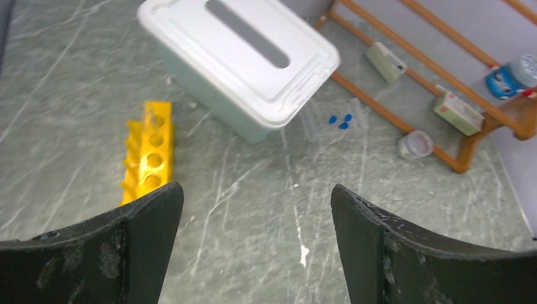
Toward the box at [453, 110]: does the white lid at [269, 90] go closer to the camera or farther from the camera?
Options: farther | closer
farther
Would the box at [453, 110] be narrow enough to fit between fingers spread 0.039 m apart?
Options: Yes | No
No
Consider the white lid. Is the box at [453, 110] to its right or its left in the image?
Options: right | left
right
